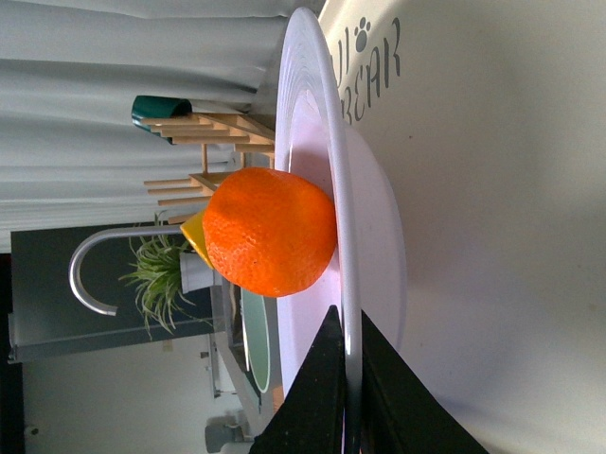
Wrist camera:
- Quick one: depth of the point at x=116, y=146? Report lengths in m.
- 0.743 m
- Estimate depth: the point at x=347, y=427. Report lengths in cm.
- 8.1 cm
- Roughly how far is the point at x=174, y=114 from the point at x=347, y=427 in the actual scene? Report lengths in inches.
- 23.1 in
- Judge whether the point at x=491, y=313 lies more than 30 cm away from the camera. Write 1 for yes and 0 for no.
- 0
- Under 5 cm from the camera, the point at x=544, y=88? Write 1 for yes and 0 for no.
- 0
